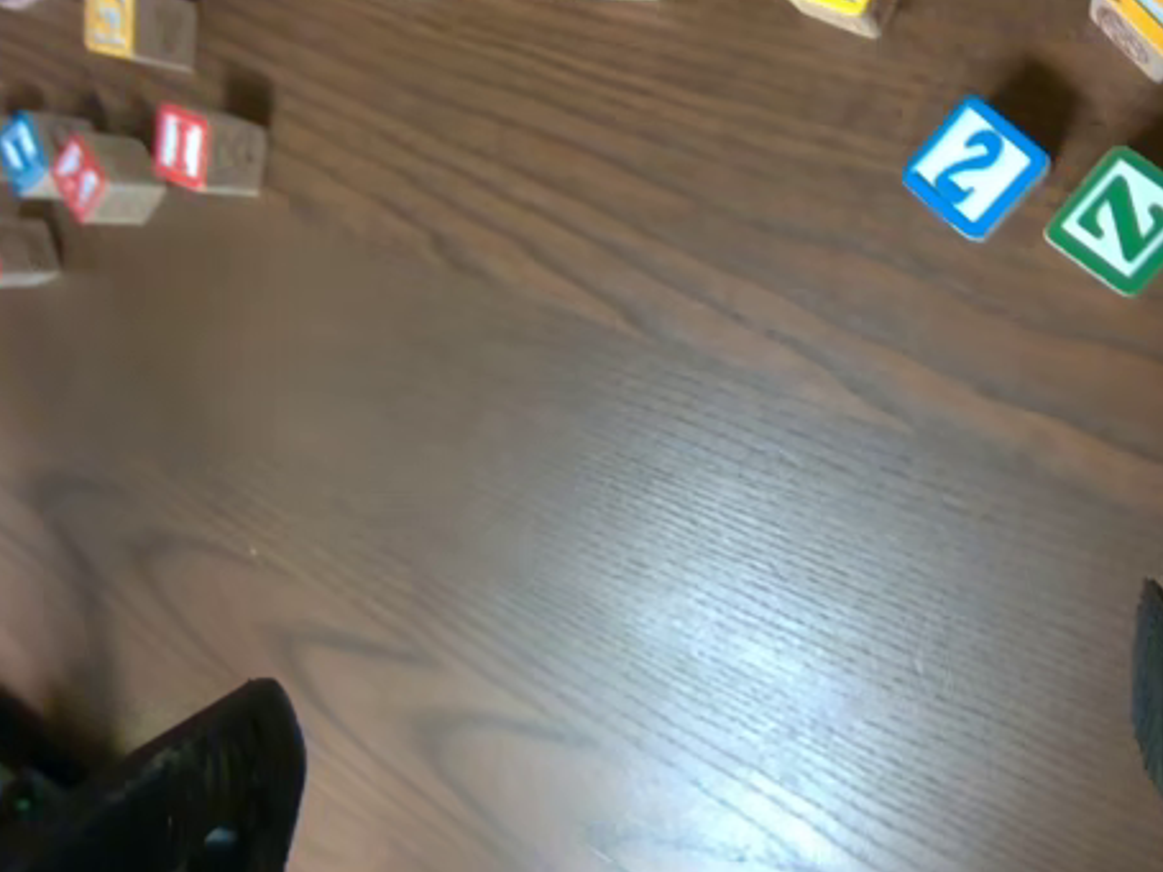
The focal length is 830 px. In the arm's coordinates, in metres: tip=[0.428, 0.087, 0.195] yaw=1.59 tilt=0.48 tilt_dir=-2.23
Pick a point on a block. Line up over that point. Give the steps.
Block: at (1133, 216)
Spot straight below the gripper: (918, 445)
Gap right in the picture: about 0.057 m
Gap up in the picture: about 0.071 m
Picture right, in the arm's axes = (cos(yaw), sin(yaw)) = (cos(1.59), sin(1.59)) = (-0.019, 1.000)
Picture up, in the arm's axes = (-sin(yaw), cos(yaw)) = (-1.000, -0.019)
Move = gap right * picture right + gap up * picture up = 0.057 * (-0.019, 1.000) + 0.071 * (-1.000, -0.019) = (-0.072, 0.056) m
New position = tip + move = (0.428, 0.087) + (-0.072, 0.056) = (0.356, 0.143) m
Length of the move = sqrt((-0.072)^2 + 0.056^2) = 0.091 m
Lined up before moving (within 0.02 m)? 0.091 >= 0.02, so no
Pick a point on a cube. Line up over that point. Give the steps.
Cube: at (980, 167)
Spot straight below the gripper: (918, 445)
Gap right in the picture: about 0.018 m
Gap up in the picture: about 0.086 m
Picture right, in the arm's axes = (cos(yaw), sin(yaw)) = (cos(1.59), sin(1.59)) = (-0.019, 1.000)
Picture up, in the arm's axes = (-sin(yaw), cos(yaw)) = (-1.000, -0.019)
Move = gap right * picture right + gap up * picture up = 0.018 * (-0.019, 1.000) + 0.086 * (-1.000, -0.019) = (-0.086, 0.016) m
New position = tip + move = (0.428, 0.087) + (-0.086, 0.016) = (0.342, 0.103) m
Length of the move = sqrt((-0.086)^2 + 0.016^2) = 0.087 m
Lined up before moving (within 0.02 m)? 0.087 >= 0.02, so no
